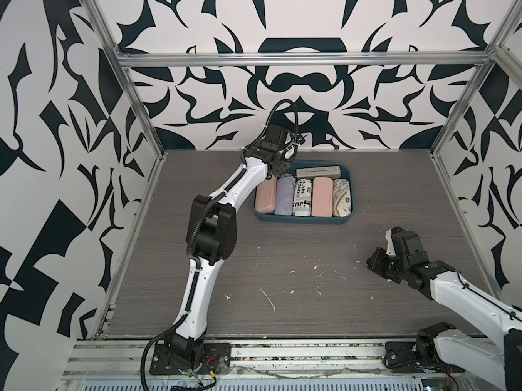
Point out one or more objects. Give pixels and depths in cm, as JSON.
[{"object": "grey felt flat glasses case", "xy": [334, 171], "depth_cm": 105.2}, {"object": "map print glasses case", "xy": [342, 201], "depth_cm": 99.0}, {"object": "text print glasses case", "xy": [301, 201], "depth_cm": 98.8}]
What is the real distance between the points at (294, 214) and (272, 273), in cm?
20.1
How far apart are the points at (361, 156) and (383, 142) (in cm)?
11.1
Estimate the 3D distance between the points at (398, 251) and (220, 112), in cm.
80.4
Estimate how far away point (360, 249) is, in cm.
98.1
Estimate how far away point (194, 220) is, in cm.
60.7
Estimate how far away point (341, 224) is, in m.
1.000
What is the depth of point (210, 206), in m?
0.622
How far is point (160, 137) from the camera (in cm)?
121.9
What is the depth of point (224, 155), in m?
1.230
